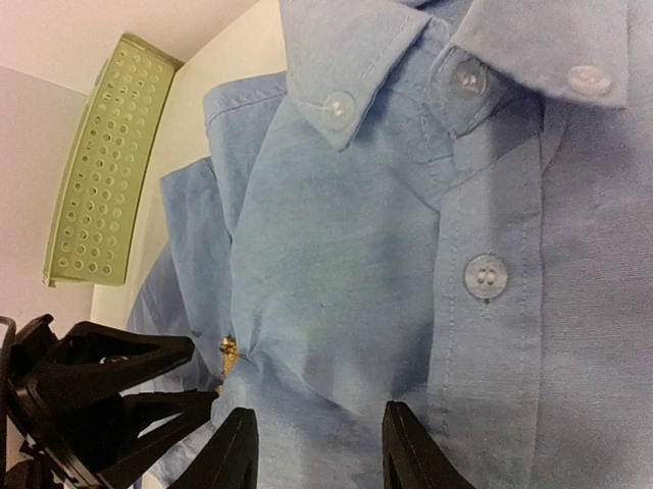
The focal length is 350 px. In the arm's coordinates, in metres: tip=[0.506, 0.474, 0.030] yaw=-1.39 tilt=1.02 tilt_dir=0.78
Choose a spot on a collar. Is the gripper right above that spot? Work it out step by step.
Collar: pixel (345, 45)
Going straight down, the gripper lands at: (351, 416)
Offset right in the picture ≈ 0.027 m
Offset up in the picture ≈ 0.115 m
Picture right, in the arm's axes = (cos(yaw), sin(yaw)) = (cos(-1.39), sin(-1.39)) = (0.180, -0.984)
Picture up, in the arm's axes = (-sin(yaw), cos(yaw)) = (0.984, 0.180)
Move = offset right · picture right + offset up · picture up = 0.027 · (0.180, -0.984) + 0.115 · (0.984, 0.180) = (0.118, -0.006) m
Goal = tip + move = (0.506, 0.474) + (0.118, -0.006) = (0.624, 0.468) m
Length of the move = √(0.118² + (-0.006)²) = 0.118 m
Lined up (within 0.02 m)? 0.118 ≥ 0.02, so no
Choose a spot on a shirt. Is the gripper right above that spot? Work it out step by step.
Shirt: pixel (413, 219)
Going straight down, the gripper lands at: (351, 416)
Offset right in the picture ≈ 0.025 m
Offset up in the picture ≈ 0.061 m
Picture right, in the arm's axes = (cos(yaw), sin(yaw)) = (cos(-1.39), sin(-1.39)) = (0.180, -0.984)
Picture up, in the arm's axes = (-sin(yaw), cos(yaw)) = (0.984, 0.180)
Move = offset right · picture right + offset up · picture up = 0.025 · (0.180, -0.984) + 0.061 · (0.984, 0.180) = (0.065, -0.014) m
Goal = tip + move = (0.506, 0.474) + (0.065, -0.014) = (0.571, 0.460) m
Length of the move = √(0.065² + (-0.014)²) = 0.066 m
Lined up (within 0.02 m)? 0.066 ≥ 0.02, so no
